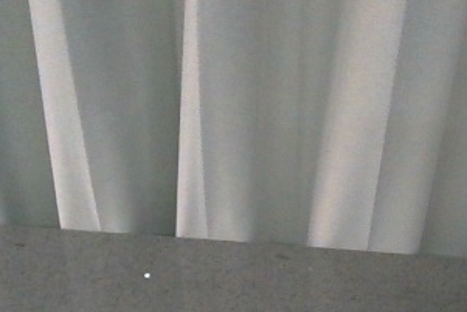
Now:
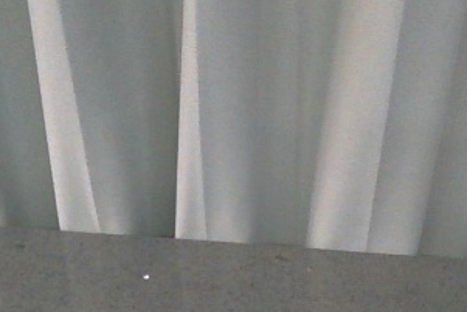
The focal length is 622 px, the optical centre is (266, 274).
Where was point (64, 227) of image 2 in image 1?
[65, 225]
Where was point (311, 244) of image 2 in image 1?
[312, 243]
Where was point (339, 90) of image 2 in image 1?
[340, 89]
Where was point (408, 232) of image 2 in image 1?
[410, 231]
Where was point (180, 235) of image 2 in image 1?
[181, 233]
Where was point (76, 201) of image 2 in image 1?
[77, 199]
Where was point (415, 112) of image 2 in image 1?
[416, 111]
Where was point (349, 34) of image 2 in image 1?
[351, 33]
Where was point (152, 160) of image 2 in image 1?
[153, 159]
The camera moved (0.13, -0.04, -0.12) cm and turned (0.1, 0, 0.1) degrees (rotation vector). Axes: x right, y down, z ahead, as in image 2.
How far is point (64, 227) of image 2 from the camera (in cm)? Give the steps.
Match in image 1: (65, 225)
Lens distortion: small
Corrected for the turn = (65, 225) rotated by (-0.1, 0, -0.1) degrees = (65, 226)
Shift in x = 65 - 64 = 1 px, too small to triangulate
Estimated depth ≈ 70.0 cm
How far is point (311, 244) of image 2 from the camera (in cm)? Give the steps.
Match in image 1: (312, 243)
Lens distortion: small
Corrected for the turn = (312, 243) rotated by (-0.1, 0, -0.1) degrees = (312, 244)
Shift in x = 312 - 311 = 1 px, too small to triangulate
Estimated depth ≈ 68.9 cm
